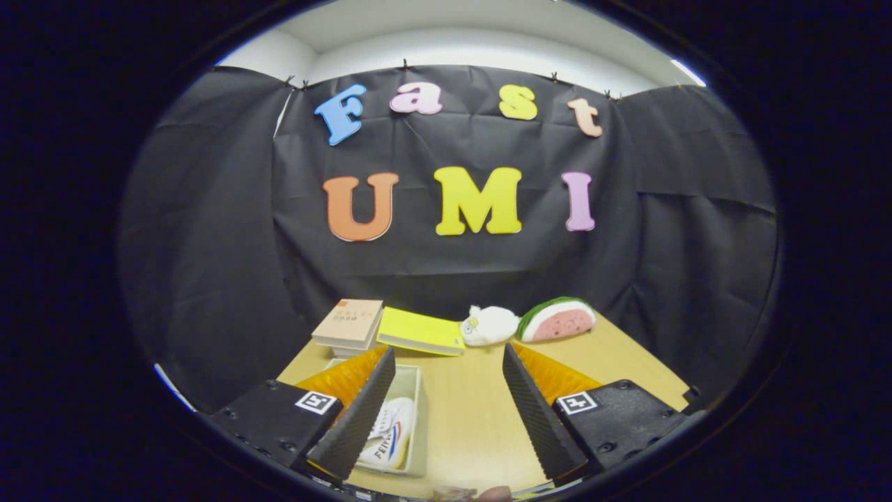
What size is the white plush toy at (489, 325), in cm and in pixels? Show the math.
True size ≈ 18.8 cm
Endpoints: (460, 325), (518, 325)
Apparent size = 518 - 460 = 58 px
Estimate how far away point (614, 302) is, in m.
1.001
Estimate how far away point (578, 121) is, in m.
0.822
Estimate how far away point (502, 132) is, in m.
0.830
